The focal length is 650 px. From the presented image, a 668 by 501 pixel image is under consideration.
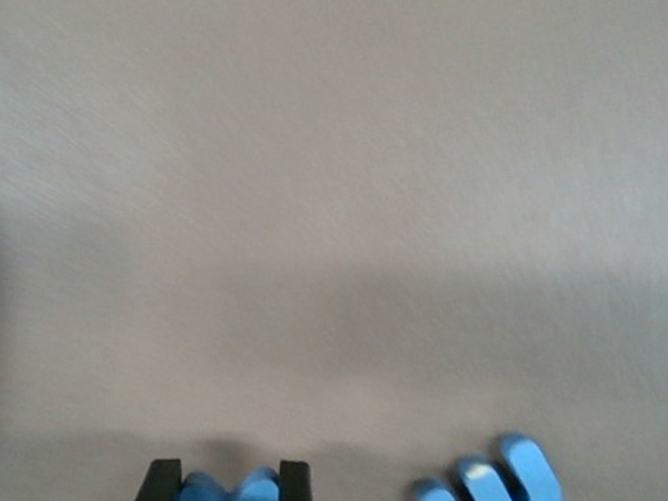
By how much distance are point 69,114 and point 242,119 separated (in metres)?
0.05

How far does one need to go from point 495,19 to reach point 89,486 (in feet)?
0.57

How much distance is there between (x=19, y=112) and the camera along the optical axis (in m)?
0.17

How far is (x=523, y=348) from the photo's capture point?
18.7 centimetres

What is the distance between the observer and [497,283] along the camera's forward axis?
0.19m

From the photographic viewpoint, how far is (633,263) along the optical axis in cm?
19.0

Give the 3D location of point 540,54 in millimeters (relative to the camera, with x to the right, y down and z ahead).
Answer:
(56, -54, 186)

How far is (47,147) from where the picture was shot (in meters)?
0.17

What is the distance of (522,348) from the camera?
0.19m

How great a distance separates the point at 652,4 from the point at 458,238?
0.08 meters

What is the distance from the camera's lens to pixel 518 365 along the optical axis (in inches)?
7.38

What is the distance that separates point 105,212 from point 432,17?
0.10m

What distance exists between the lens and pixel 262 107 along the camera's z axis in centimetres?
17.8

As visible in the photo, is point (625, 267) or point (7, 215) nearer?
point (7, 215)

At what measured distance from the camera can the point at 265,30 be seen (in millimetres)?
177

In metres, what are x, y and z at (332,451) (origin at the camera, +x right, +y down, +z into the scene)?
(-0.001, 0.057, 0.182)

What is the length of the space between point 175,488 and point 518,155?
127 millimetres

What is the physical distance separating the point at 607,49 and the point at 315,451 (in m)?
0.14

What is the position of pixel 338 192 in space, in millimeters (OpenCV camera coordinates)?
(1, -16, 181)
